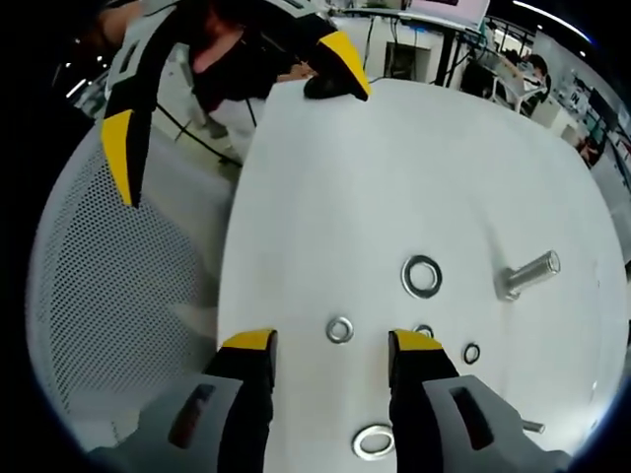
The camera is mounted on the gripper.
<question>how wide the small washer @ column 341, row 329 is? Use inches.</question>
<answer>Something like 0.7 in.</answer>
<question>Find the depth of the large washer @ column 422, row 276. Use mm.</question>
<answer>The large washer @ column 422, row 276 sits about 144 mm away.</answer>
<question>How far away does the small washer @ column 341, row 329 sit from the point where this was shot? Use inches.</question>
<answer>5.2 in, roughly.</answer>
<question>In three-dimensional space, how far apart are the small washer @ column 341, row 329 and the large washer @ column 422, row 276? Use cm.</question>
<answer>It's about 7.2 cm.</answer>
